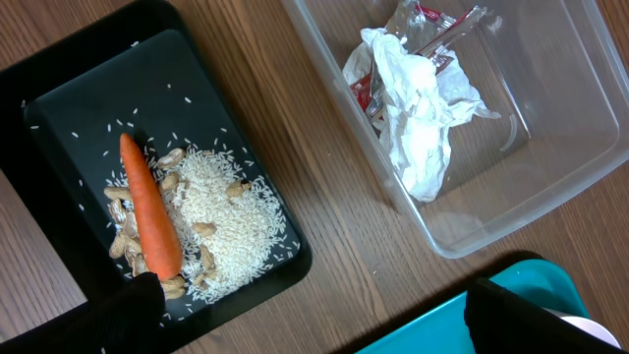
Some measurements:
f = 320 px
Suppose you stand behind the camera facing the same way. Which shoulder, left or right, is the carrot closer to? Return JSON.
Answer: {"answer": "left"}
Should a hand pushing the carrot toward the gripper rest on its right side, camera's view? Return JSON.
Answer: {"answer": "no"}
